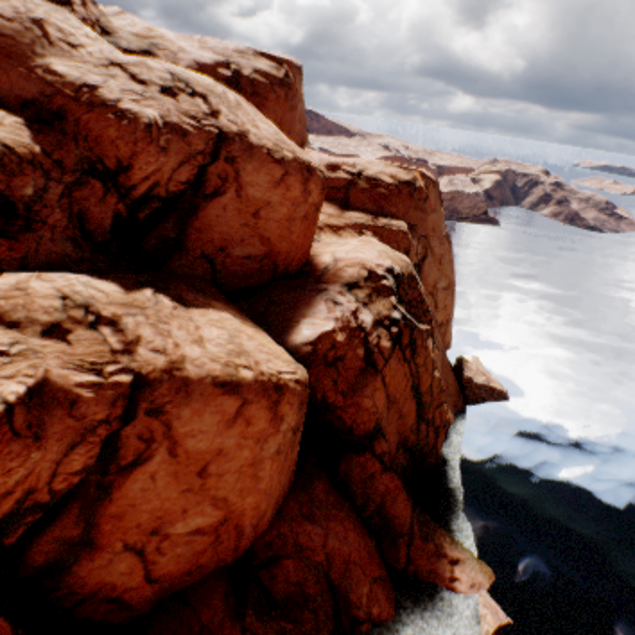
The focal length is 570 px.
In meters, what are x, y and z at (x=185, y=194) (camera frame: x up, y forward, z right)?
(7.12, 33.69, -7.27)

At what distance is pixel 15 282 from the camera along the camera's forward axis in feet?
81.7

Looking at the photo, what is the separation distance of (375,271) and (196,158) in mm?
13231

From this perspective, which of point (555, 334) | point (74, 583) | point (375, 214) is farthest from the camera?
point (555, 334)

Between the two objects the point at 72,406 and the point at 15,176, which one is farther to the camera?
the point at 15,176

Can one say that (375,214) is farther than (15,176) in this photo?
Yes

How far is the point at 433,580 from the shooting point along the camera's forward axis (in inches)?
1314

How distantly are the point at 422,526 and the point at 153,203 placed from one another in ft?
79.7

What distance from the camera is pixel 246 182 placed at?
34.9m

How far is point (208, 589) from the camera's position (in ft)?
90.4

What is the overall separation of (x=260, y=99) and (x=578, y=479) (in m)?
37.6

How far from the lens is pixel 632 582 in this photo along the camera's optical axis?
3479 cm

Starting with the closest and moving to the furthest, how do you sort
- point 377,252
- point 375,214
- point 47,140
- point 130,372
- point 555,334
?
1. point 130,372
2. point 47,140
3. point 377,252
4. point 375,214
5. point 555,334

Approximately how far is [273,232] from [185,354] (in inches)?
522

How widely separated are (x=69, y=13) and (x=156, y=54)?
5397 millimetres

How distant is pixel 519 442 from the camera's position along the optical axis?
4820 centimetres

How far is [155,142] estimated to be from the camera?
30672 millimetres

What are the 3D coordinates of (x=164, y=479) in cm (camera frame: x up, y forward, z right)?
(-659, 2560, -611)

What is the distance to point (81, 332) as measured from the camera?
24.2 meters

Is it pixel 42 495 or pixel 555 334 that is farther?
pixel 555 334

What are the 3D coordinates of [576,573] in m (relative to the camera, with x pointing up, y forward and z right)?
(-16.02, 35.37, 16.41)

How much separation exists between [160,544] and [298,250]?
19.5 m

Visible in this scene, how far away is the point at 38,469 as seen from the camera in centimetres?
2186
